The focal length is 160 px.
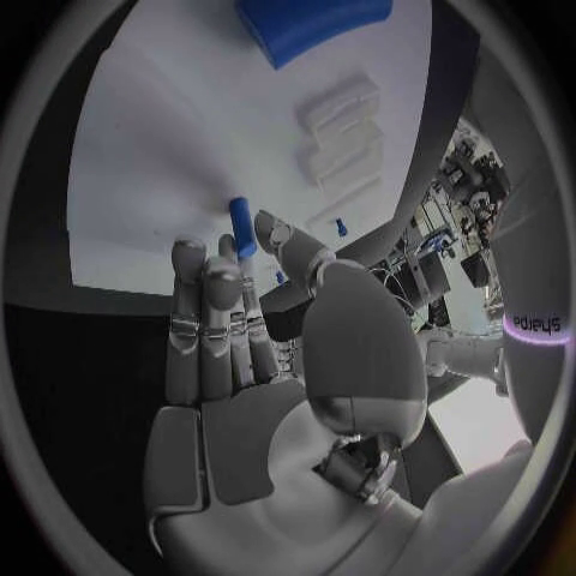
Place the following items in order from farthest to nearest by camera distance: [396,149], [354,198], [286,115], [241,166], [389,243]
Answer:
[389,243] > [354,198] > [396,149] > [241,166] > [286,115]

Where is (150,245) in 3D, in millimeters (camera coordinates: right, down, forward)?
(-136, -34, 127)

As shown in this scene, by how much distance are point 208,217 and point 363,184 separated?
0.179 meters

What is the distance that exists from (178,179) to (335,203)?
0.174 metres

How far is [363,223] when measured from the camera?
26.7 cm

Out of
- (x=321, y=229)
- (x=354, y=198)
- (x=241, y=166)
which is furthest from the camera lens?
(x=321, y=229)

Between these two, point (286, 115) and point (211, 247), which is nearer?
point (286, 115)

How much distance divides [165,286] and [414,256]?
149.9 cm

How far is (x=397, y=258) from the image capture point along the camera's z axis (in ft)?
3.622

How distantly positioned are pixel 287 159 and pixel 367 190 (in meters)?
0.128

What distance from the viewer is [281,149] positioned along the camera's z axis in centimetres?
10.8

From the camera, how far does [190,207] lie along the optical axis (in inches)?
4.61

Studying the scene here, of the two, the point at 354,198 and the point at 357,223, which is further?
the point at 357,223

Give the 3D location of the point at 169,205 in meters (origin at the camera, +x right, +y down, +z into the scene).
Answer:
(-0.094, -0.053, 0.105)

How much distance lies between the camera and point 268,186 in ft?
0.446

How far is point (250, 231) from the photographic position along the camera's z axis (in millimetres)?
117

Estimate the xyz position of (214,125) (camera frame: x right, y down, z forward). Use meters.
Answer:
(-0.044, -0.080, 0.075)

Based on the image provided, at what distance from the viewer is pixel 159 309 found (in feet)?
0.868

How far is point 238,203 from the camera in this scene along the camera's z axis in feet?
0.395

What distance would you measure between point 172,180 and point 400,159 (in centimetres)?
24.1

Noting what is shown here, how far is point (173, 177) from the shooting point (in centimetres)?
8.8

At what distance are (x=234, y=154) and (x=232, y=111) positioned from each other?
0.027 metres

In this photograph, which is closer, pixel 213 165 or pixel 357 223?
pixel 213 165
